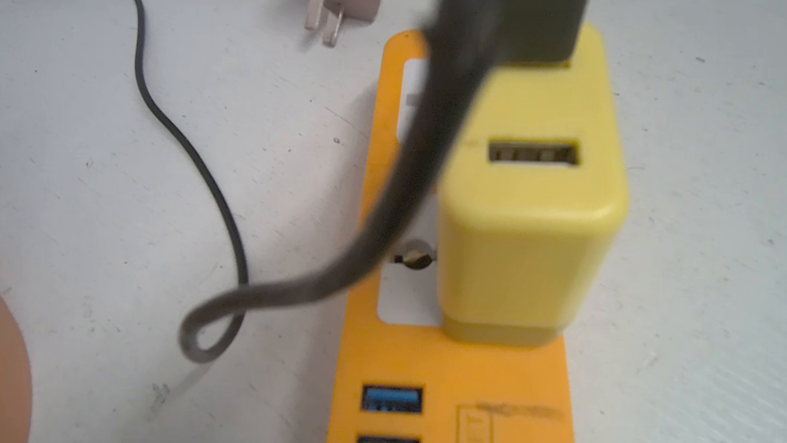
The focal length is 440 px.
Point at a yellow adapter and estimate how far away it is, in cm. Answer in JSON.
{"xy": [533, 184], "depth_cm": 6.6}
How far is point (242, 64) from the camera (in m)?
0.186
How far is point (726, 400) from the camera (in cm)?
11.9
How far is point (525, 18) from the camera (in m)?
0.071
